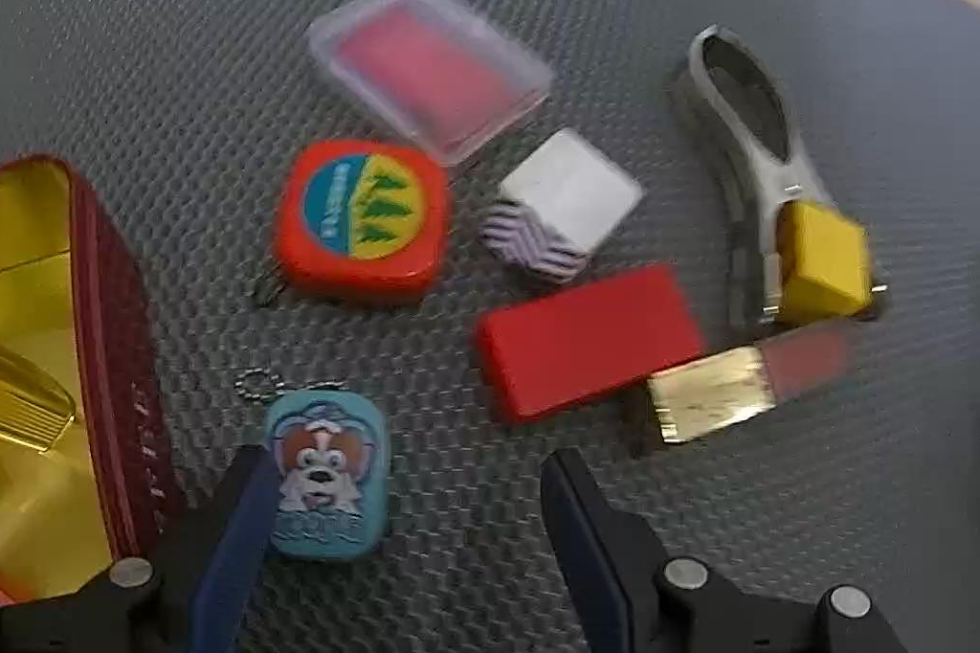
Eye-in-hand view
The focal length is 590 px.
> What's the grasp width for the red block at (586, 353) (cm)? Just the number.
3.0
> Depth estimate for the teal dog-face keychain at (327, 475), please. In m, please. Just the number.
0.127
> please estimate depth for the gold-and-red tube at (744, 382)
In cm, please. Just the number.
14.5
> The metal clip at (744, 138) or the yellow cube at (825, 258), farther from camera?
metal clip
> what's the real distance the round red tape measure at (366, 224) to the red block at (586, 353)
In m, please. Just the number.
0.068
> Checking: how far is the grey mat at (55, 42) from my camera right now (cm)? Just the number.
19.7
